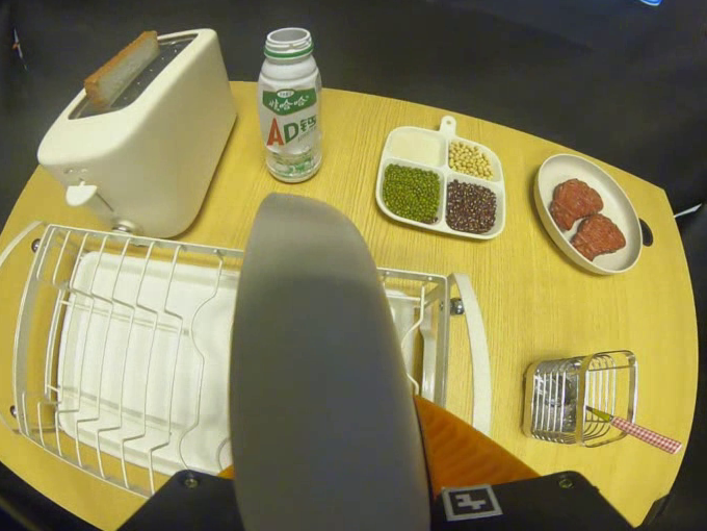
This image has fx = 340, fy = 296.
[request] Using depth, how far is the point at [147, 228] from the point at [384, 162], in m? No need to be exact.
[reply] 0.27 metres.
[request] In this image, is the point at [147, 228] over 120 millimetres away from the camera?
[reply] Yes.
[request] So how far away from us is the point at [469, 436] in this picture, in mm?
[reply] 99 millimetres.
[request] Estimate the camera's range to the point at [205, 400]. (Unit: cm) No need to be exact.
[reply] 27 centimetres.
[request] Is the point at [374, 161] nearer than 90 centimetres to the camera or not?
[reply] Yes.
